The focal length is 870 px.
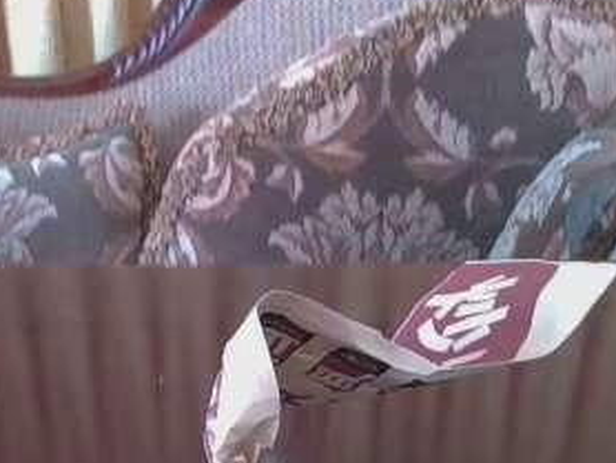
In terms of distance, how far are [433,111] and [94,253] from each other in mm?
559

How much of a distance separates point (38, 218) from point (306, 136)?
438mm

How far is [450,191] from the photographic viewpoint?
133.7cm

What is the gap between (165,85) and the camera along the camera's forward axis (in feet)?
5.081

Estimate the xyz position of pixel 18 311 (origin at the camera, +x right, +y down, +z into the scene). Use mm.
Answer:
(-134, 37, 389)

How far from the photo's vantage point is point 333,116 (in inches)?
52.66

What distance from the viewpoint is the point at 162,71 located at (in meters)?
1.559

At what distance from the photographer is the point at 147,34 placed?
155.4 centimetres

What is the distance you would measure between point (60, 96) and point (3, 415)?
52.01 inches

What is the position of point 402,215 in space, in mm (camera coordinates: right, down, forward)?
(137, -21, 1332)

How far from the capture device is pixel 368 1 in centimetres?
148.4

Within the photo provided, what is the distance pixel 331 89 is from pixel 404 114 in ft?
0.376

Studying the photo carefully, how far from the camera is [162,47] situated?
61.53 inches

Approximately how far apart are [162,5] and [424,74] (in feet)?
1.668

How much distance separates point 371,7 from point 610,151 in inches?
20.26

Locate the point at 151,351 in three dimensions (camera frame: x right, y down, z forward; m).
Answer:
(-0.065, 0.050, 0.356)

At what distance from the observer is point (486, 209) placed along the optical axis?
133.7 cm

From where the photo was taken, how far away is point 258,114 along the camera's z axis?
1352 mm
